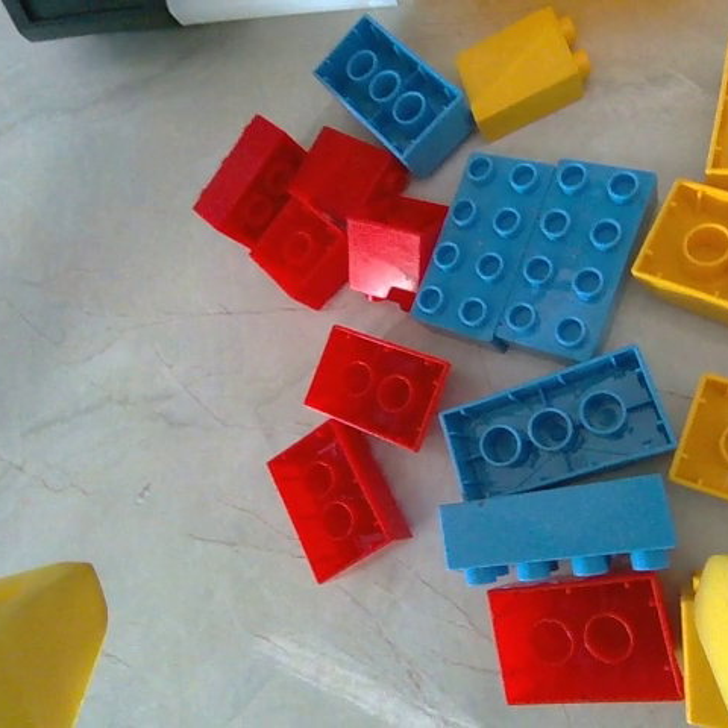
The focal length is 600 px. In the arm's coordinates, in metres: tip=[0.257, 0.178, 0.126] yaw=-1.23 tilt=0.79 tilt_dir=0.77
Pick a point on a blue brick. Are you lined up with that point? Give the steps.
Blue brick: at (407, 105)
Where the gripper would land if it went straight down: (514, 555)
Offset right in the image ≈ -0.031 m
Offset up in the image ≈ 0.163 m
Image right, in the arm's axes = (cos(yaw), sin(yaw)) = (cos(-1.23), sin(-1.23)) = (0.334, -0.942)
Image up, in the arm's axes = (-sin(yaw), cos(yaw)) = (0.942, 0.334)
Move = offset right × image right + offset up × image up = -0.031 × (0.334, -0.942) + 0.163 × (0.942, 0.334) = (0.143, 0.084) m
New position = tip + move = (0.257, 0.178) + (0.143, 0.084) = (0.400, 0.262) m
Length of the move = √(0.143² + 0.084²) = 0.166 m
Lined up (within 0.02 m)? 0.166 ≥ 0.02, so no
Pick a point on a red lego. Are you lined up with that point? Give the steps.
Red lego: at (343, 508)
Where the gripper would land if it went straight down: (514, 555)
Offset right in the image ≈ -0.062 m
Offset up in the image ≈ 0.014 m
Image right, in the arm's axes = (cos(yaw), sin(yaw)) = (cos(-1.23), sin(-1.23)) = (0.334, -0.942)
Image up, in the arm's axes = (-sin(yaw), cos(yaw)) = (0.942, 0.334)
Move = offset right × image right + offset up × image up = -0.062 × (0.334, -0.942) + 0.014 × (0.942, 0.334) = (-0.008, 0.063) m
New position = tip + move = (0.257, 0.178) + (-0.008, 0.063) = (0.249, 0.241) m
Length of the move = √((-0.008)² + 0.063²) = 0.064 m
Lined up (within 0.02 m)? 0.064 ≥ 0.02, so no
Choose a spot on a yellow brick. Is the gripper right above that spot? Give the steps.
Yellow brick: at (522, 72)
Where the gripper would land if it went straight down: (514, 555)
Offset right in the image ≈ 0.012 m
Offset up in the image ≈ 0.165 m
Image right, in the arm's axes = (cos(yaw), sin(yaw)) = (cos(-1.23), sin(-1.23)) = (0.334, -0.942)
Image up, in the arm's axes = (-sin(yaw), cos(yaw)) = (0.942, 0.334)
Move = offset right × image right + offset up × image up = 0.012 × (0.334, -0.942) + 0.165 × (0.942, 0.334) = (0.159, 0.044) m
New position = tip + move = (0.257, 0.178) + (0.159, 0.044) = (0.416, 0.222) m
Length of the move = √(0.159² + 0.044²) = 0.165 m
Lined up (within 0.02 m)? 0.165 ≥ 0.02, so no
